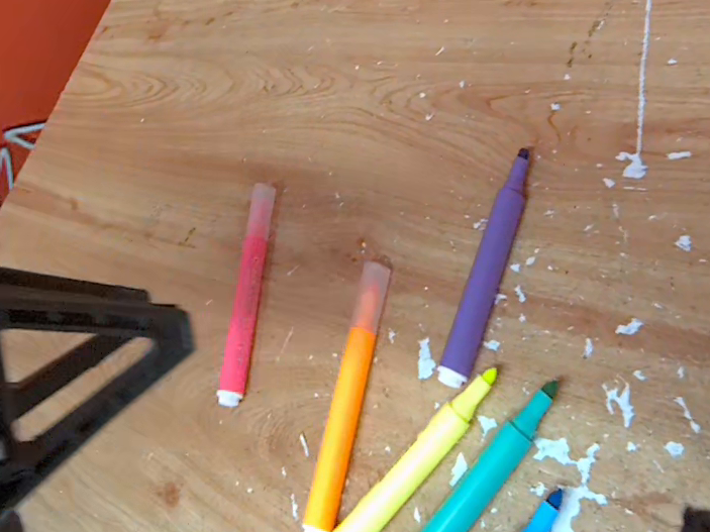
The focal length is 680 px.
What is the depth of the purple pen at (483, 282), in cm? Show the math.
Physical span ≈ 12.4 cm
Edges: (448, 386), (529, 150)
Apparent span = sqrt((529 - 448)^2 + (386 - 150)^2) = 250 px
Distance = focal length * physical span / apparent span = 680 * 12.4 / 250 = 33.7 cm
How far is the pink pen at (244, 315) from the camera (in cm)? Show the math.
Physical span ≈ 13.6 cm
Edges: (229, 407), (266, 184)
Apparent span = sqrt((266 - 229)^2 + (407 - 184)^2) = 226 px
Distance = focal length * physical span / apparent span = 680 * 13.6 / 226 = 40.9 cm
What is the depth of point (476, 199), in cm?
38.3
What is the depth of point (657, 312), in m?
0.306
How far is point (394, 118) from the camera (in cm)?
44.2
